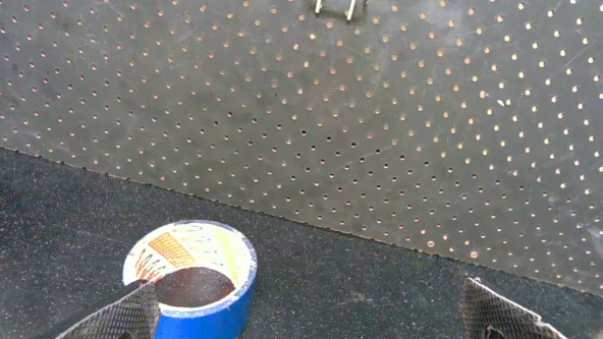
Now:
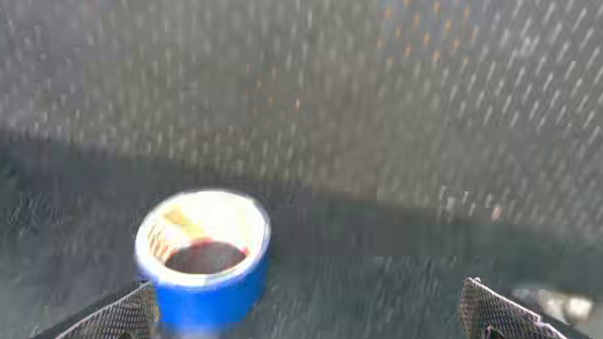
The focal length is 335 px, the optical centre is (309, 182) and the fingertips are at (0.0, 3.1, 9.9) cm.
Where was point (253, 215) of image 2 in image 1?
[241, 246]
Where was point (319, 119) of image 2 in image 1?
[308, 156]
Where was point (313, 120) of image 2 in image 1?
[302, 157]
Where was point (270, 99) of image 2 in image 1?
[262, 135]
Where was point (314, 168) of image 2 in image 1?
[300, 203]
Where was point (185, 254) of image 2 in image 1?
[171, 285]
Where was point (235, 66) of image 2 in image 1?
[232, 102]
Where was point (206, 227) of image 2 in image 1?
[193, 257]
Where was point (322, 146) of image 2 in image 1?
[309, 181]
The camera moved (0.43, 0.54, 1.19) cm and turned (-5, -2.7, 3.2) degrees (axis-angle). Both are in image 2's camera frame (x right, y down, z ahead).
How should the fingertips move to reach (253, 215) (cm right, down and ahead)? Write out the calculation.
Match in image 1: (241, 246)
Lens distortion: small
Corrected for the turn = (241, 246) rotated by (5, 2.7, -3.2) degrees = (261, 219)
Shift in x = 261 - 253 = 8 px, too small to triangulate
Estimated depth ≈ 25.0 cm
Right of the camera = (x - centre x) × depth / focal length = (253 - 309) × 25.0 / 335 = -4.2 cm
Down from the camera = (y - centre y) × depth / focal length = (215 - 182) × 25.0 / 335 = 2.5 cm
Offset = (right, down, depth) - fingertips = (-4.2, 2.5, 25.0) - (0.0, 3.1, 9.9) = (-4.2, -0.6, 15.1) cm
Between the fingers? no
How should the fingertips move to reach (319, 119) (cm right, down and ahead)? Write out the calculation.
Match in image 1: (308, 156)
Lens distortion: small
Corrected for the turn = (308, 156) rotated by (5, 2.7, -3.2) degrees = (322, 126)
Shift in y = 126 - 119 = 7 px, too small to triangulate
Estimated depth ≈ 33.4 cm
Right of the camera = (x - centre x) × depth / focal length = (319 - 309) × 33.4 / 335 = 1.0 cm
Down from the camera = (y - centre y) × depth / focal length = (119 - 182) × 33.4 / 335 = -6.3 cm
Offset = (right, down, depth) - fingertips = (1.0, -6.3, 33.4) - (0.0, 3.1, 9.9) = (1.0, -9.4, 23.5) cm
Between the fingers? no
